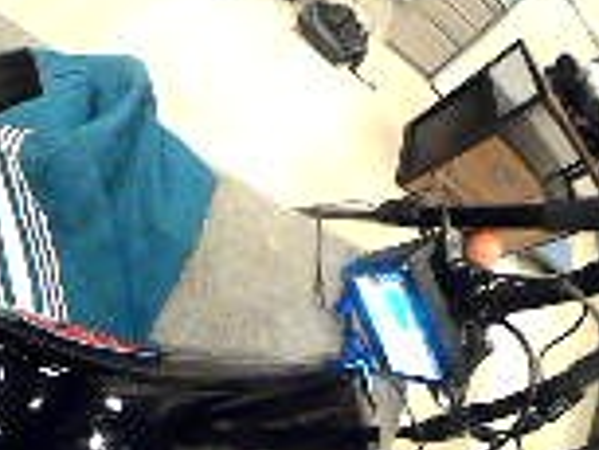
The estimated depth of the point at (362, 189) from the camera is 111.6 centimetres.
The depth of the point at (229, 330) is 25.8 centimetres.
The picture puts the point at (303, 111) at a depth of 109.5 centimetres.
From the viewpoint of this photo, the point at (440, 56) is 144.4 centimetres away.
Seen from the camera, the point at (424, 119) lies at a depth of 123.5 centimetres.
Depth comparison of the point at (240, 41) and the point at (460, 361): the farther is the point at (240, 41).
